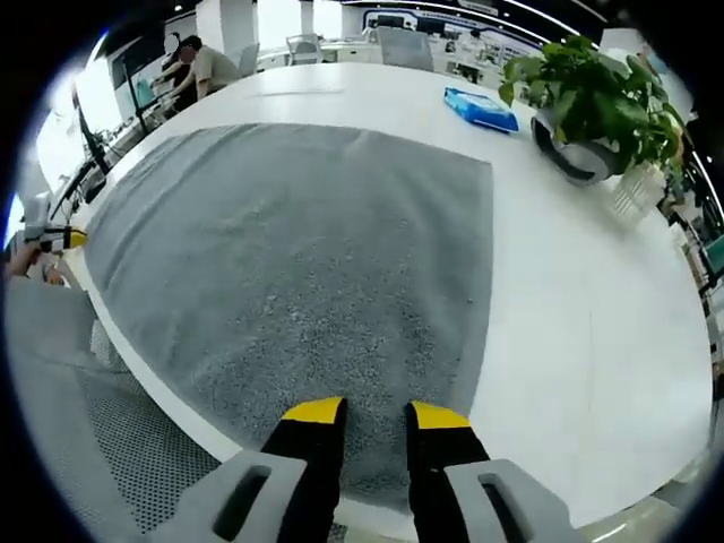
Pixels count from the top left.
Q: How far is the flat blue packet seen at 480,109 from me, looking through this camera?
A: The flat blue packet seen at 480,109 lies at roughly 0.303 meters from the camera.
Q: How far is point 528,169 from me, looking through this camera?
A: Point 528,169 lies at roughly 0.260 meters from the camera.
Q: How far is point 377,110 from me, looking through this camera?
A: Point 377,110 lies at roughly 0.318 meters from the camera.
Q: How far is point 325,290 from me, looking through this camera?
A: Point 325,290 lies at roughly 0.150 meters from the camera.
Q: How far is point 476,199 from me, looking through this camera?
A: Point 476,199 lies at roughly 0.205 meters from the camera.
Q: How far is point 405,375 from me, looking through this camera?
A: Point 405,375 lies at roughly 0.126 meters from the camera.
